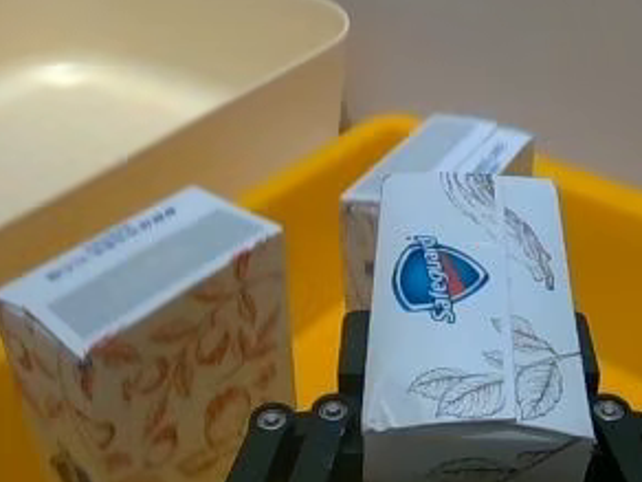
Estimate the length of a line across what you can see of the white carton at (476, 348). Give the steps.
Physical size ~ 3.5 cm
Endpoints: (368, 351), (579, 346)
Size in pixels = sqrt((579 - 368)**2 + (351 - 346)**2) = 211 px
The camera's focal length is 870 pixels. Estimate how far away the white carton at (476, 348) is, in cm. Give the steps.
Distance = focal length * physical size / size in pixels = 870 * 3.5 / 211 = 14.4 cm
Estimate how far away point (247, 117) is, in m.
0.35
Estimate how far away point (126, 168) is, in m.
0.30
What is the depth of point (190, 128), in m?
0.32
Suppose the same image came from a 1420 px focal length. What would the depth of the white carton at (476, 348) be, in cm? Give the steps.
Distance = focal length * physical size / size in pixels = 1420 * 3.5 / 211 = 23.6 cm
